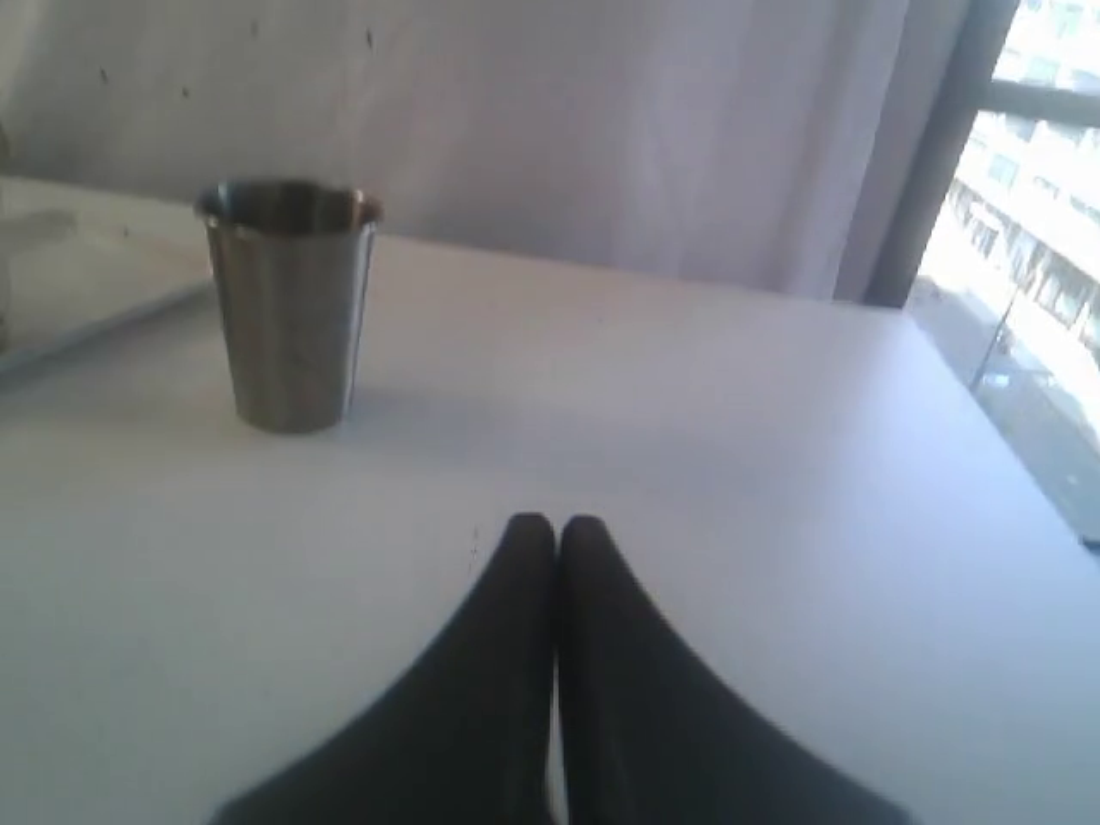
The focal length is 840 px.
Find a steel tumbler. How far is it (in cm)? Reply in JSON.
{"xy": [289, 305], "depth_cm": 41.2}
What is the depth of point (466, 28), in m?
0.689
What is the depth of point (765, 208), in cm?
74.2
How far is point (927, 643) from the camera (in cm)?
37.7
